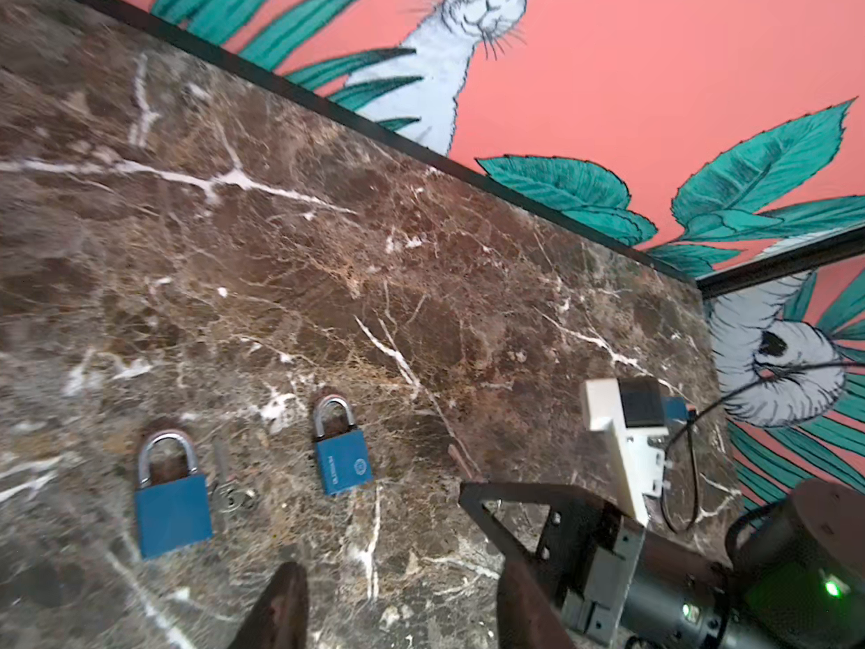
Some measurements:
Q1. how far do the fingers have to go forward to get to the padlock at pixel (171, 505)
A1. 5.3 inches

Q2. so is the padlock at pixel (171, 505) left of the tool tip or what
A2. yes

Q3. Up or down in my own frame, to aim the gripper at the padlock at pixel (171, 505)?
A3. down

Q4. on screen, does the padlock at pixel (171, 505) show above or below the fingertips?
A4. above

